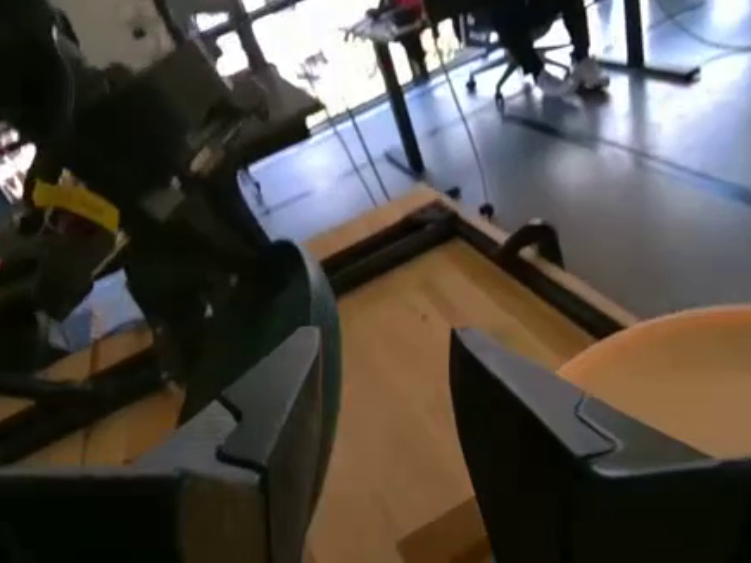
**Question:** The peach plate at (722, 372) — depth (cm)?
**Answer:** 23.9 centimeters, roughly.

**Question:** For alignment with the peach plate at (722, 372), would you move the gripper left or right?
**Answer:** Should be right.

**Question:** In the tool frame, what's the up-or-down component of the offset to the peach plate at (722, 372) from the tool axis (cm)?
**Answer:** 7.6 centimeters down in the tool frame.

